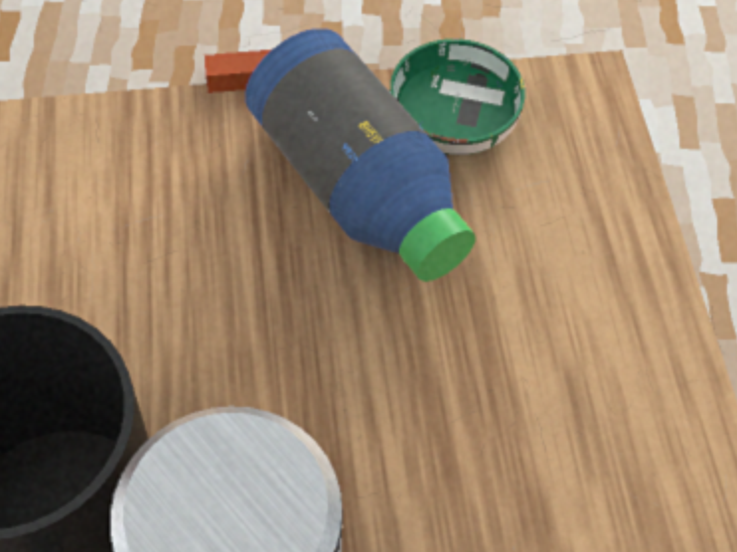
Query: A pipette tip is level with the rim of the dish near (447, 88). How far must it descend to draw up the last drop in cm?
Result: 1.4
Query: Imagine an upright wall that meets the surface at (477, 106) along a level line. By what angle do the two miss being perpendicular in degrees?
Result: 0
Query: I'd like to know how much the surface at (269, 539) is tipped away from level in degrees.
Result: 0
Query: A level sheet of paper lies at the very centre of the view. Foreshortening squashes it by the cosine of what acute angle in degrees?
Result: 32
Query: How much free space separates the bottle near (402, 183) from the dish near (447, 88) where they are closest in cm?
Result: 0.5
